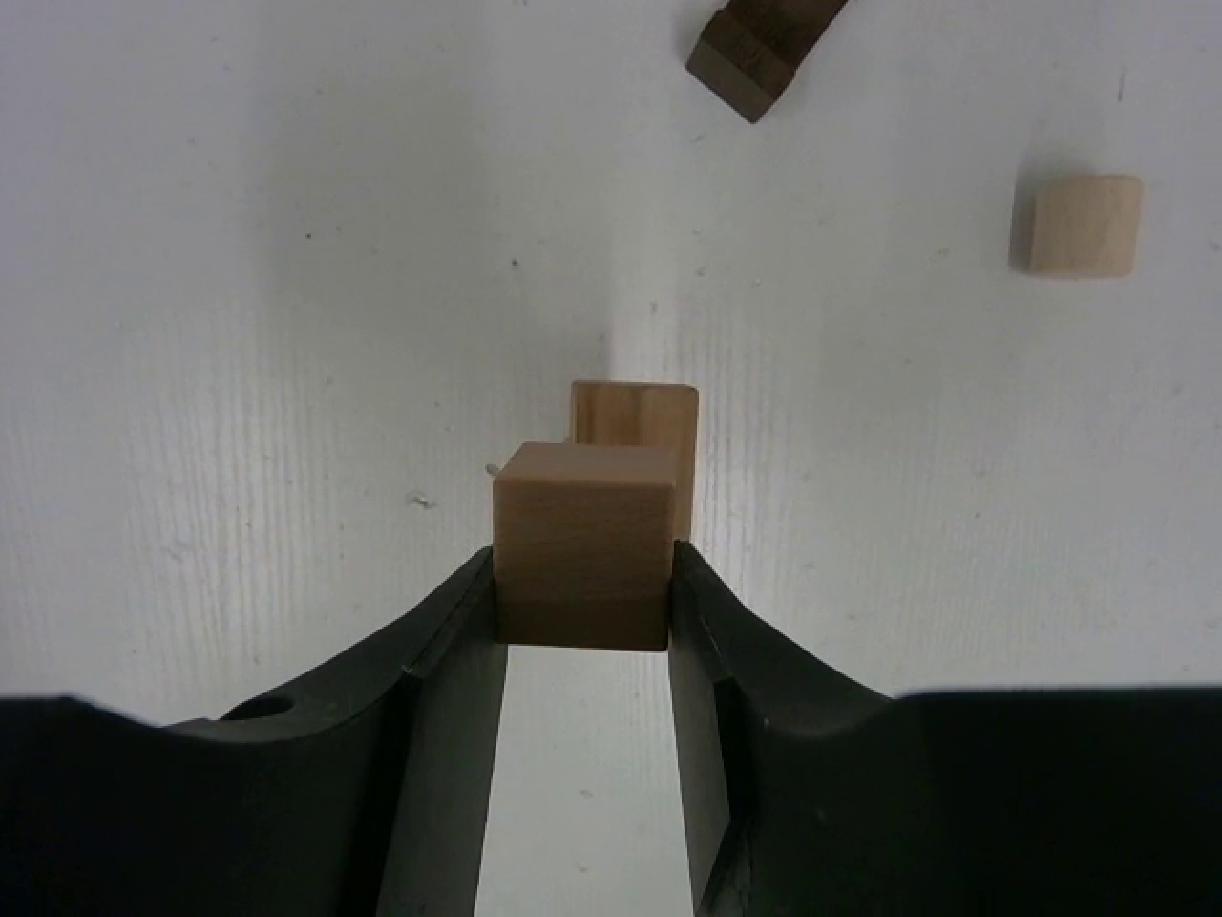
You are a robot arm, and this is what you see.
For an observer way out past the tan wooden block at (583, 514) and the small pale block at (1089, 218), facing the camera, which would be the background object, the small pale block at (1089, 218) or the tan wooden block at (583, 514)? the tan wooden block
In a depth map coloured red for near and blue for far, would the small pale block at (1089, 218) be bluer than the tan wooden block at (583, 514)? yes
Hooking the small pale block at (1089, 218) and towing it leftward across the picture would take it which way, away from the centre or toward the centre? toward the centre
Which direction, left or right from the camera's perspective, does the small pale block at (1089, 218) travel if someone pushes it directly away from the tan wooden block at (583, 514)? right
